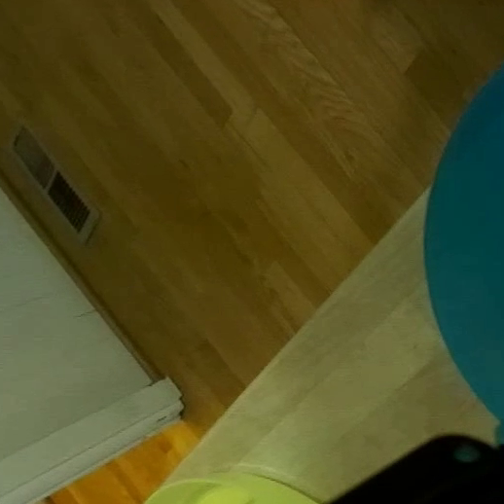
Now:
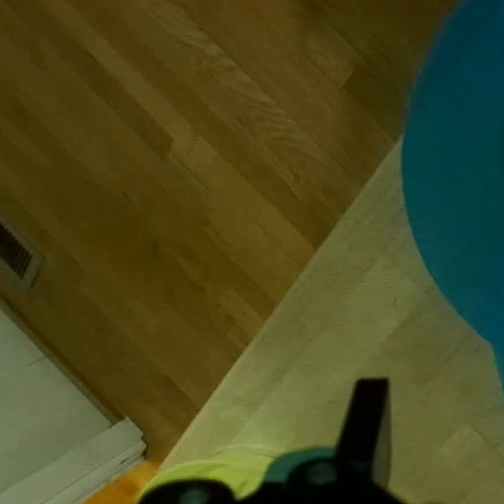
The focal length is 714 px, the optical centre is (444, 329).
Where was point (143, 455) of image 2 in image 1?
[180, 416]
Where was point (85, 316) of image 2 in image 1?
[135, 275]
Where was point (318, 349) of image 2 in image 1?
[334, 383]
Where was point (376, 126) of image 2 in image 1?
[434, 113]
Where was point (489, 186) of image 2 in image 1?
out of view
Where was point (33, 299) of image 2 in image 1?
[88, 253]
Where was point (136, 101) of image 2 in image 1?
[201, 69]
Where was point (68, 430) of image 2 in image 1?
[110, 384]
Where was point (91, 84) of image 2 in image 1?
[159, 47]
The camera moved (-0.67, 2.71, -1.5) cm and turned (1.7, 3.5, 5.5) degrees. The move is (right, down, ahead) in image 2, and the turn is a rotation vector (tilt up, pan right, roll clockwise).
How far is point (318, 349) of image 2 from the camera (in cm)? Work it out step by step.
In image 1: (334, 383)
Lens distortion: small
With the camera's turn undone = (334, 383) rotated by (-1.7, -3.5, -5.5) degrees = (295, 418)
Disparity in y = 418 - 349 = 69 px
Pixels from centre = 418 - 329 = 89 px
Depth = (focal length * move down - pixels from centre * move ahead) / disparity = (714 * 2.71 - 89 * (-1.5)) / 69 = (1934.94 - (-133.5)) / 69 = 2068.44 / 69 = 30.0 cm
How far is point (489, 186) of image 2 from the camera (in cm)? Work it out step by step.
In image 1: out of view, so can't triangulate
Depth ≈ 23.4 cm
